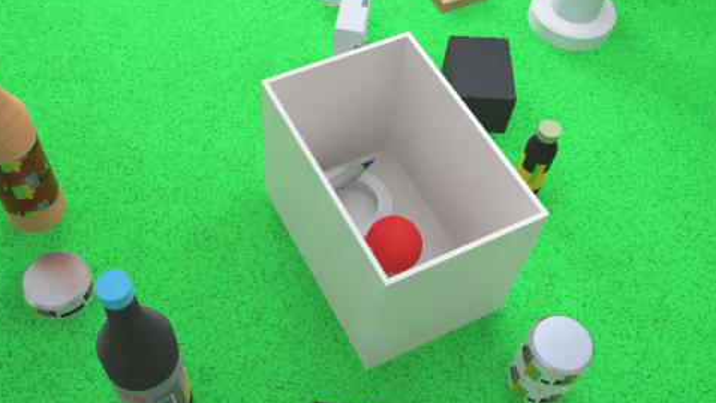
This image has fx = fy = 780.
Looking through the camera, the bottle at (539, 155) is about 1045 millimeters away.
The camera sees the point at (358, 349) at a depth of 946 millimeters.
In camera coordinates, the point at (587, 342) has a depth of 872 millimeters.
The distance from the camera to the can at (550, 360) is 856 millimeters.
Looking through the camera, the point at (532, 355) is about 866 millimeters away.
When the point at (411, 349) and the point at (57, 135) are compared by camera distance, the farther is the point at (57, 135).
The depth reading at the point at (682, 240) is 1096 millimeters.
